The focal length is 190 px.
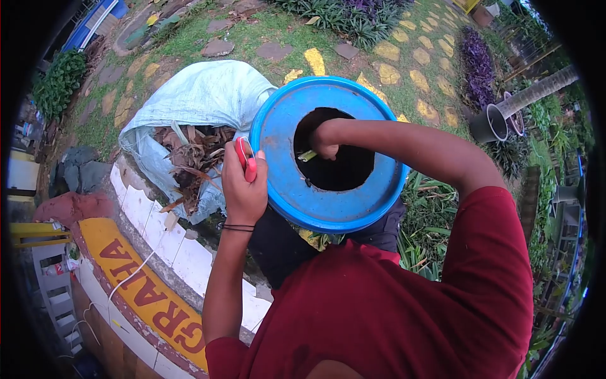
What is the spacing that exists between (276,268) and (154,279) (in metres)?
0.913

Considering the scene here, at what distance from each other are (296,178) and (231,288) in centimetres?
22.8

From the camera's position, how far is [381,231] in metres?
0.561

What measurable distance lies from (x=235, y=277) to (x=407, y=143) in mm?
346

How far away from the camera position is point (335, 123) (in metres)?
0.317

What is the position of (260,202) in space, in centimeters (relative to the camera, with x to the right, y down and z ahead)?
(-7.0, 1.2, 29.3)

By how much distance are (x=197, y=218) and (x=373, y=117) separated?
1.984 ft

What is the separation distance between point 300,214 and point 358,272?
0.150 meters

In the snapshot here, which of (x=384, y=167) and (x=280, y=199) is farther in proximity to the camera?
(x=384, y=167)

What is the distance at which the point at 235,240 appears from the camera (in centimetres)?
29.3

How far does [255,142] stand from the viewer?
31.2cm

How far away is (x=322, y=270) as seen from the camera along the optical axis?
0.392 metres

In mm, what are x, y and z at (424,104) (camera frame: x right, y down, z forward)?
(975, -746, 1253)

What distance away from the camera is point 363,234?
1.905 feet

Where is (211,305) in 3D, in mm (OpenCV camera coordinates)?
(-175, 205, 287)

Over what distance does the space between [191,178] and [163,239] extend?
2.206 feet

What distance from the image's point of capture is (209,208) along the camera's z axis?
1.871 ft

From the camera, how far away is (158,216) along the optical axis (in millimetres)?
904

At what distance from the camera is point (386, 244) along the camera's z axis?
0.548 metres
